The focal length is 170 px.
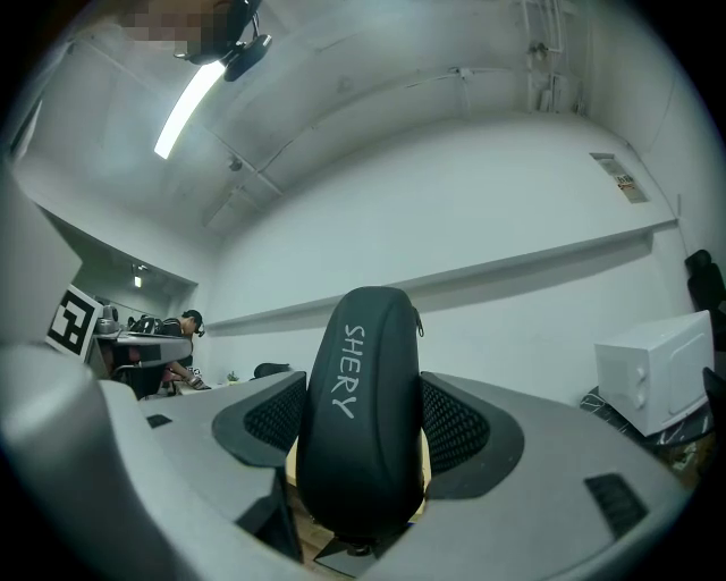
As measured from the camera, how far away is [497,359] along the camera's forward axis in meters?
0.705

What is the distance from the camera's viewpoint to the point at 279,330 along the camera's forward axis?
1424mm

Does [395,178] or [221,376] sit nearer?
[395,178]

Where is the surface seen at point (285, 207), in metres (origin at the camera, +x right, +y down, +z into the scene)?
(-0.921, -0.976, 1.836)

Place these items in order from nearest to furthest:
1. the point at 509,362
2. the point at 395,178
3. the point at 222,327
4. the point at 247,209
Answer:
1. the point at 509,362
2. the point at 395,178
3. the point at 222,327
4. the point at 247,209

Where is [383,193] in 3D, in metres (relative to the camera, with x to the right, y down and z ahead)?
(0.164, -0.721, 1.193)

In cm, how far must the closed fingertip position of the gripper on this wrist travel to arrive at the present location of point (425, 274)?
83.6

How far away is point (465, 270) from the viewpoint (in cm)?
81.3

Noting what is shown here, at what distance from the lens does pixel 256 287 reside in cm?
153.0

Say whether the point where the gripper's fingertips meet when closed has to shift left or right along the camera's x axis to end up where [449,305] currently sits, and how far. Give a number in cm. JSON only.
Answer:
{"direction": "right", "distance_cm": 50.1}

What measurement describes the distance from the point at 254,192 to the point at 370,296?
2.744 meters

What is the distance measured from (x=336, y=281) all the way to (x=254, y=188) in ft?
6.658

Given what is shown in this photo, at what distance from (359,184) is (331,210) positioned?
0.335 m

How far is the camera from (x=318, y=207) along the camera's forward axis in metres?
1.510

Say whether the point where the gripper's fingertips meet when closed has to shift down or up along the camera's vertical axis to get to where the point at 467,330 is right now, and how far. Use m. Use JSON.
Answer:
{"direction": "down", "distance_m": 0.173}

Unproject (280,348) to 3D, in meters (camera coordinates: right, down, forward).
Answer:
(-0.703, 0.521, 1.351)

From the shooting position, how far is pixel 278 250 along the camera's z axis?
5.109 feet

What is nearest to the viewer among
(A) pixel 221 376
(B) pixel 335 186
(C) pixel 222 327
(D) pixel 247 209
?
(B) pixel 335 186

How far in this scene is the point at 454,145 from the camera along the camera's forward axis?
106.9 centimetres

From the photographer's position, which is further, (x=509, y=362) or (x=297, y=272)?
(x=297, y=272)

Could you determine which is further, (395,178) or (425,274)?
(395,178)

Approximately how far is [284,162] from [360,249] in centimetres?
163.7

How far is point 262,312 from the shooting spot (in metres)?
1.382

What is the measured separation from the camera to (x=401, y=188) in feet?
3.737

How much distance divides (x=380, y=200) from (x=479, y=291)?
912 mm

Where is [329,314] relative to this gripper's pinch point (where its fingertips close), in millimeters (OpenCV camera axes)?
(-235, 141, 1134)

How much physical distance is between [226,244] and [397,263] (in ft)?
10.098
